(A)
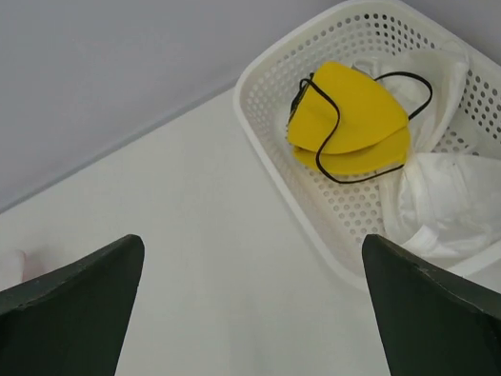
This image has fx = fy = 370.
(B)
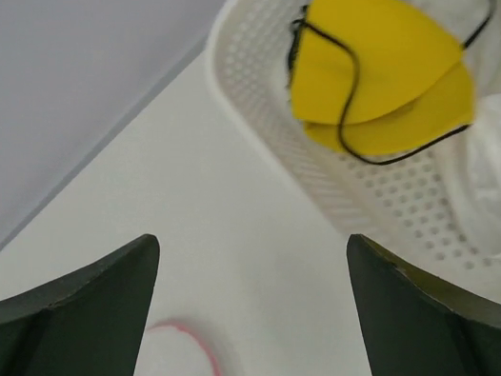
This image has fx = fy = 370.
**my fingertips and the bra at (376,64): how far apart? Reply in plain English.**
I estimate 8.9 inches.

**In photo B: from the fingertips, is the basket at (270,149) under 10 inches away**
Yes

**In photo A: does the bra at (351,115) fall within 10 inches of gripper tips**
No

